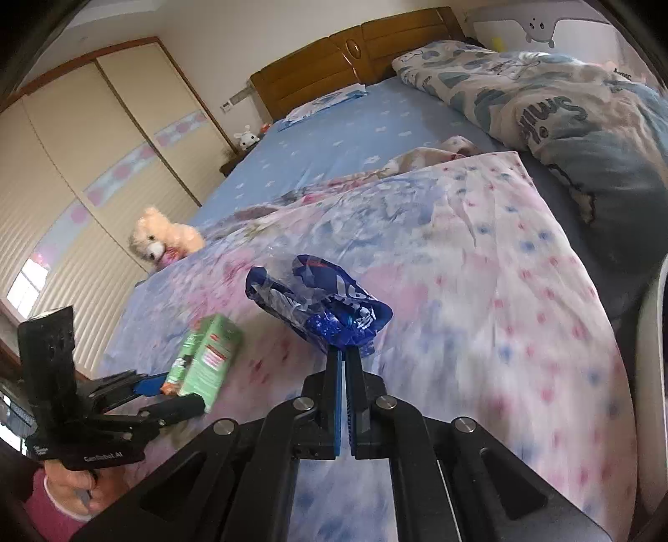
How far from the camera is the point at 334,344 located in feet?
0.388

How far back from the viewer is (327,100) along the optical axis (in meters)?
1.509

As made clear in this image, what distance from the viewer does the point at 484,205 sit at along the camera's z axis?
0.194 meters

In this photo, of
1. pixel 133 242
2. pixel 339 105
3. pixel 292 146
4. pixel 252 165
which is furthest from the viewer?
pixel 339 105

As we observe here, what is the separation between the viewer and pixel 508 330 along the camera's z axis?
4.88 inches

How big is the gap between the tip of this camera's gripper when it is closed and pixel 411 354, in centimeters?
4.5

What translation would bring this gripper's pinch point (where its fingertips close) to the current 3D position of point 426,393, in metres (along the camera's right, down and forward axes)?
(0.047, 0.022, -0.003)

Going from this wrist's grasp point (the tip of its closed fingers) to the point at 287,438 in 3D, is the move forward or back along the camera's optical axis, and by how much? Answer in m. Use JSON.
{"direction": "back", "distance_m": 0.068}

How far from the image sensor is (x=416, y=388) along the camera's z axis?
13.0 centimetres

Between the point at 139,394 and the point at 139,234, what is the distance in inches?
17.45

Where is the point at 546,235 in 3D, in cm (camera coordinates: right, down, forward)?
(15.9, -3.9, 14.7)

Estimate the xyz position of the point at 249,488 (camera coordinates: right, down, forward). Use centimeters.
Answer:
(-2.1, 4.6, 4.3)

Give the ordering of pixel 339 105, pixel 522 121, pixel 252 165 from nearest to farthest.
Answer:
1. pixel 522 121
2. pixel 252 165
3. pixel 339 105

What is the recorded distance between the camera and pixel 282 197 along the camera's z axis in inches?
22.90

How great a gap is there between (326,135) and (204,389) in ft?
3.308

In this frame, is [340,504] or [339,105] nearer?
[340,504]

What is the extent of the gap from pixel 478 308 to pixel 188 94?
2840 millimetres

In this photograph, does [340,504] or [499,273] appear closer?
[340,504]

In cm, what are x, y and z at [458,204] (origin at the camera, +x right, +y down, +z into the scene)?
(11.0, -7.5, 21.0)

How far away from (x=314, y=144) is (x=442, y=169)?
79.1 centimetres

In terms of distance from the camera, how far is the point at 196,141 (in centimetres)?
177.6

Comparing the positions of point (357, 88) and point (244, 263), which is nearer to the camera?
point (244, 263)

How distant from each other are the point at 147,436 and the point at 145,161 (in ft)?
6.602

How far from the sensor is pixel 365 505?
3.81 inches

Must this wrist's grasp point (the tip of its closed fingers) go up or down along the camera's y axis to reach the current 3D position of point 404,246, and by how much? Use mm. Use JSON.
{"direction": "up", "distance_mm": 70}

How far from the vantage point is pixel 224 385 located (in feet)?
0.646

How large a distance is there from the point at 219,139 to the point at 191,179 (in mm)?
677
